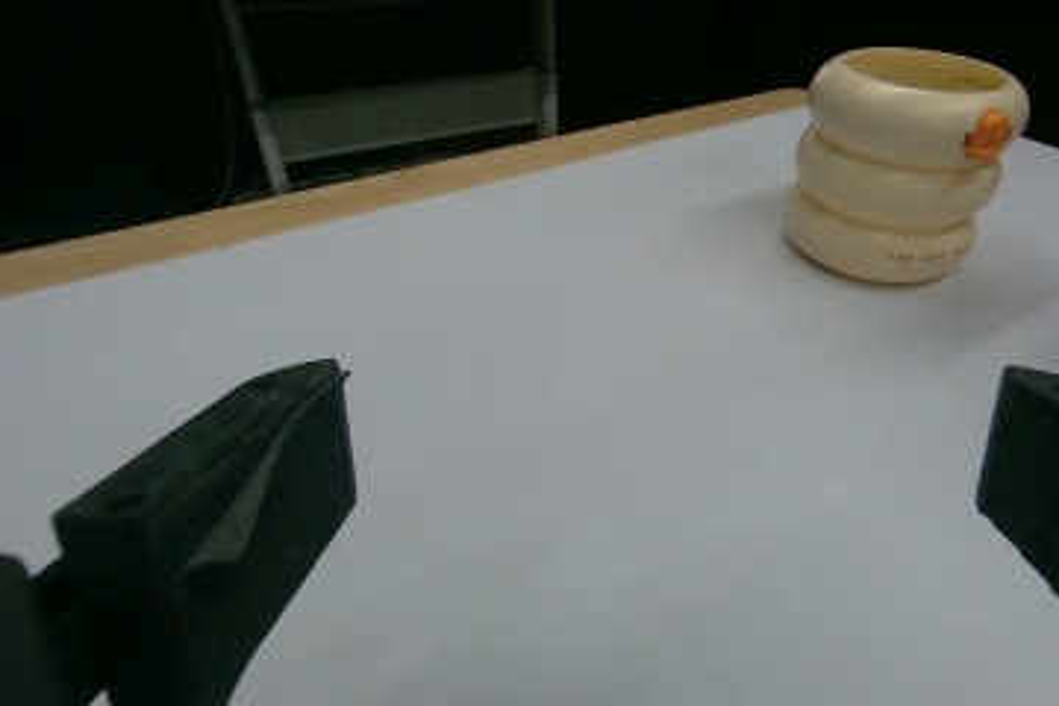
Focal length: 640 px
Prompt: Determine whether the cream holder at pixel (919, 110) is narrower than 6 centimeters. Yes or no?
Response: no

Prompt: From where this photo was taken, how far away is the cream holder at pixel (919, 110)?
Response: 27.9 centimeters

